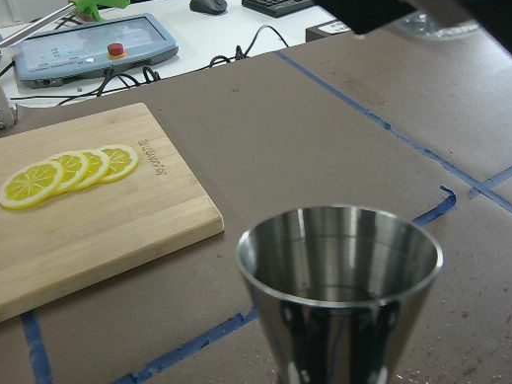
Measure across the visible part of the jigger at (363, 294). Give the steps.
True size ≈ 4.2 cm
Opposite edges: (251, 294), (425, 294)
Apparent size = 425 − 251 = 174 px
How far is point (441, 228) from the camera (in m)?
0.409
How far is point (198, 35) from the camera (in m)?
1.065
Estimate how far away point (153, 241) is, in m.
0.375
